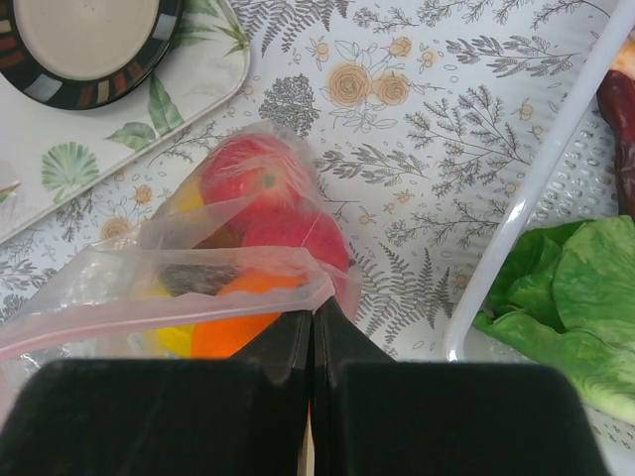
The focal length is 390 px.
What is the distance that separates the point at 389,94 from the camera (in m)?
0.360

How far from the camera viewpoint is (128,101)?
1.300 feet

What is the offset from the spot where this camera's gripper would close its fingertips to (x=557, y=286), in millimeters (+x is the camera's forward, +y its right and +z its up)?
(116, 166, -11)

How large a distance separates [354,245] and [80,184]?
0.299 metres

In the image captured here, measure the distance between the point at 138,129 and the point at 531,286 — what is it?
1.272 feet

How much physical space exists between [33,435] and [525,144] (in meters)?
0.391

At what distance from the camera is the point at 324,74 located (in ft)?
1.209

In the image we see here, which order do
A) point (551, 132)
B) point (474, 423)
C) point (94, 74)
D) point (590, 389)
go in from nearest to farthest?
point (474, 423), point (551, 132), point (590, 389), point (94, 74)

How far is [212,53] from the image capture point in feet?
1.245

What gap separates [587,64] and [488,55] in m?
0.118

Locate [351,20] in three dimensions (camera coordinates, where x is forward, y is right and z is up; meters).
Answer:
(0.360, 0.032, 0.207)

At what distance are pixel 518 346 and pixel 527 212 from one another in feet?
0.337

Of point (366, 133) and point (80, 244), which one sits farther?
point (80, 244)

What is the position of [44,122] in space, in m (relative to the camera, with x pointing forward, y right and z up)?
(0.414, -0.294, 0.129)

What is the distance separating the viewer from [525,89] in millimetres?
341

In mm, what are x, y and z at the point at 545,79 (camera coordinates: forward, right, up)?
(338, 199, 143)

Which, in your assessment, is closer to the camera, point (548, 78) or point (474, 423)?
point (474, 423)

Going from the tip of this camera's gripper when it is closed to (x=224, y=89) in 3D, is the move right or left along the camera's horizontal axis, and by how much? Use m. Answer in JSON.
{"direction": "left", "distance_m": 0.090}

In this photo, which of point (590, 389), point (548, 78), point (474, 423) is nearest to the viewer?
point (474, 423)

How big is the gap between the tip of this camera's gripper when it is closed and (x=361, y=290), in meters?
0.237

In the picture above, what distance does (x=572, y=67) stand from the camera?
33.3 cm

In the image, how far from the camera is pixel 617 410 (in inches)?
10.88

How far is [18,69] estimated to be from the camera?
385mm

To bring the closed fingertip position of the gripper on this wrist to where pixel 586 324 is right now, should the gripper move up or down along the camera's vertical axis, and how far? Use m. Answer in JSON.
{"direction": "down", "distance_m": 0.035}

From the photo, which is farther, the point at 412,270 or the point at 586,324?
the point at 412,270

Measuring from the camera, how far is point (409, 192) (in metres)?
0.366

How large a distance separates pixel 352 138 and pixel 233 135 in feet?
0.386
